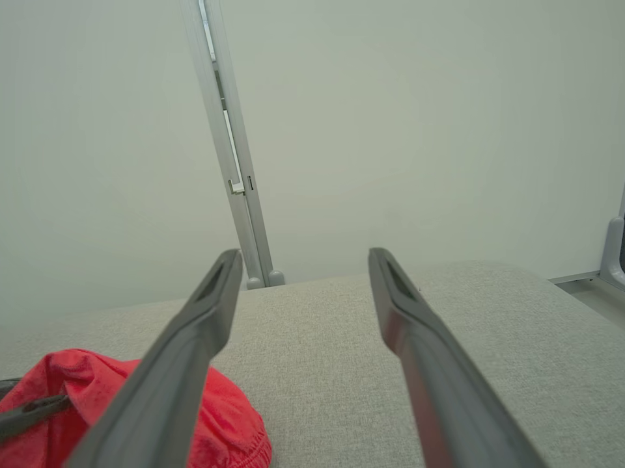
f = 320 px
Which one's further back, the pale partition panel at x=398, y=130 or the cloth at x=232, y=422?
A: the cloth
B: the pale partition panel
B
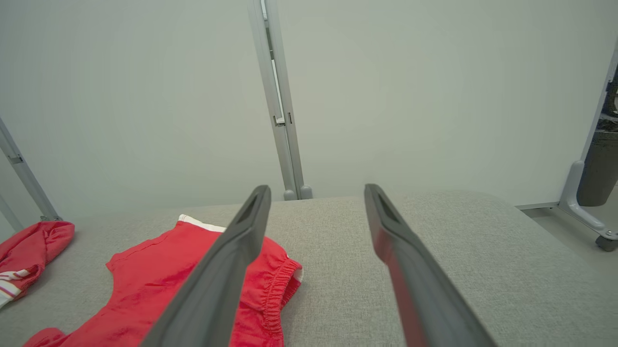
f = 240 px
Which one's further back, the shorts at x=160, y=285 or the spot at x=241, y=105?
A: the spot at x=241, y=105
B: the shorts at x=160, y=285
A
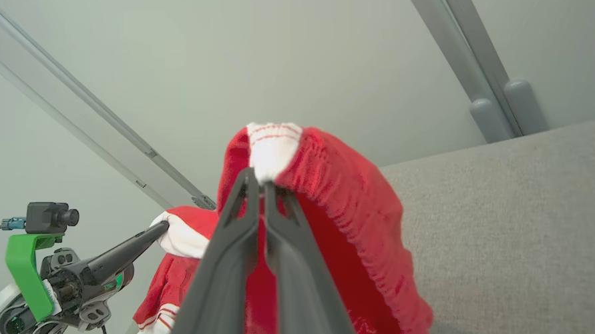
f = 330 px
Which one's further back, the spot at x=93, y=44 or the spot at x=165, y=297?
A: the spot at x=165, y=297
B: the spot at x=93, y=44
B
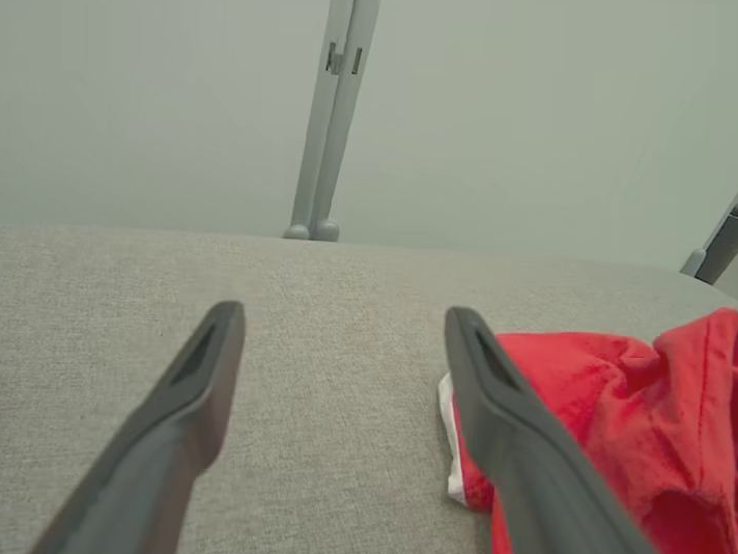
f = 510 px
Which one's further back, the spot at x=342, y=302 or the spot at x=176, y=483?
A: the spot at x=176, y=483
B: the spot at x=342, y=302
B
